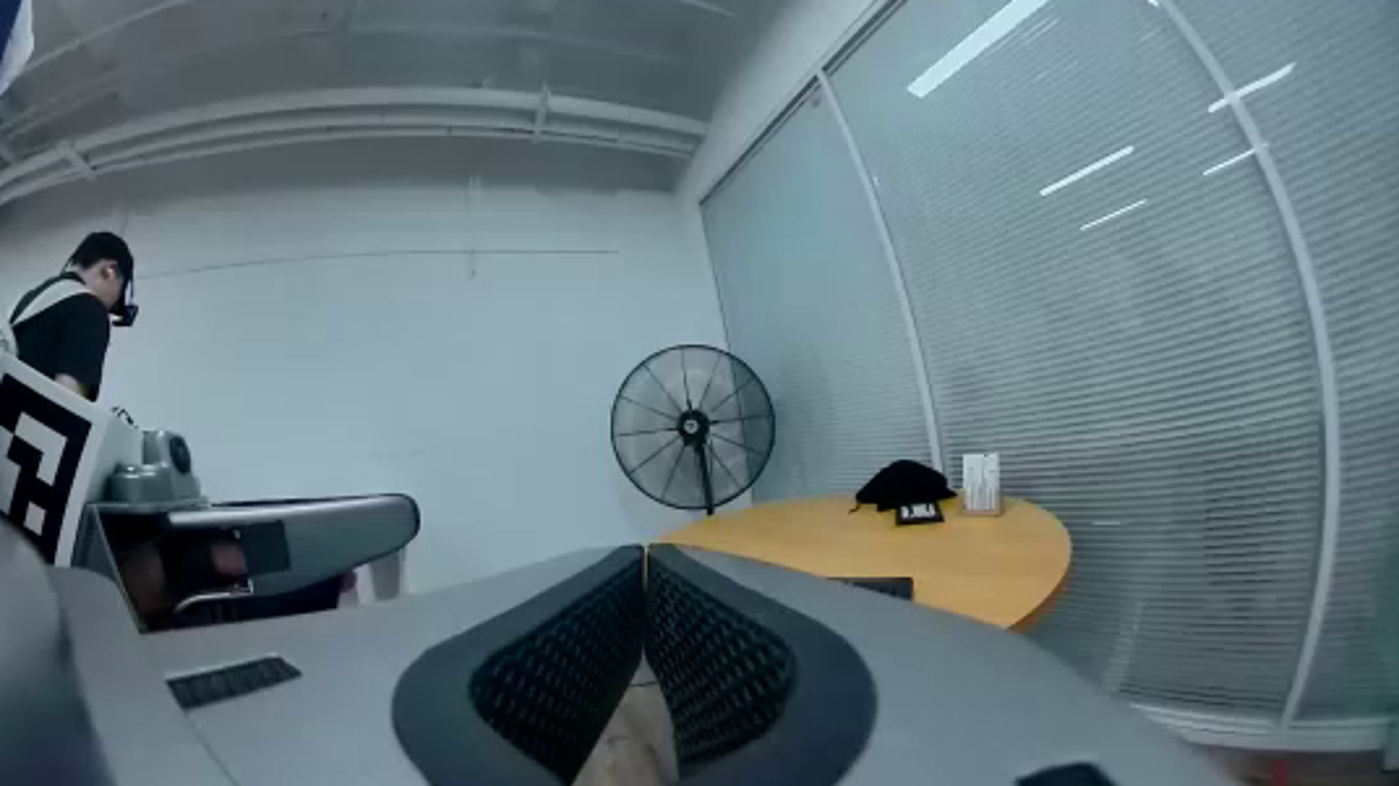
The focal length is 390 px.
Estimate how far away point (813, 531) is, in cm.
90.2
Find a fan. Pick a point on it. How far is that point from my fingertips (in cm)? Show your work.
Where the fingertips would meet: pixel (632, 533), depth ≈ 10.7 cm
Fan: pixel (692, 419), depth ≈ 182.9 cm
Forward = object depth − fingertip depth = 182.9 − 10.7 = 172.2 cm
Right of the fingertips ≈ 17.6 cm
Down from the fingertips ≈ 28.1 cm
Total distance = √(forward² + right² + down²) = √(172.2² + 17.6² + 28.1²) = 175.4 cm
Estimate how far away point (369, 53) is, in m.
1.75
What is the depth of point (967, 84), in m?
0.87
